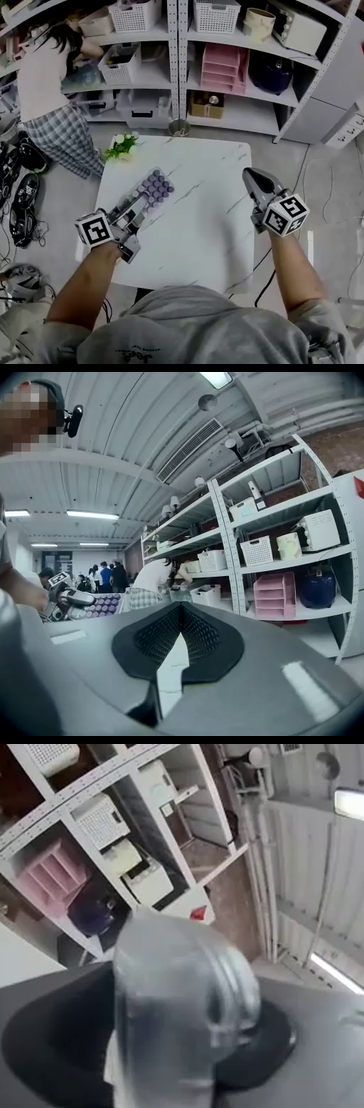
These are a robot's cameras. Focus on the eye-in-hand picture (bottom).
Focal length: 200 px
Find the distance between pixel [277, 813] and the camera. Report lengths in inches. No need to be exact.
It's roughly 79 in from the lens.

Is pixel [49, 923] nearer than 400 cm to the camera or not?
yes

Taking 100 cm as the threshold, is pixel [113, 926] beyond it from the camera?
yes

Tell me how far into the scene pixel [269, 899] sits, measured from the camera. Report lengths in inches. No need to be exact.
Estimated at 118 in.

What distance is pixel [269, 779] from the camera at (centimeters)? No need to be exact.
Roughly 151 cm.

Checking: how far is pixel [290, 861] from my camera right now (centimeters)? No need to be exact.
Estimated at 248 cm.

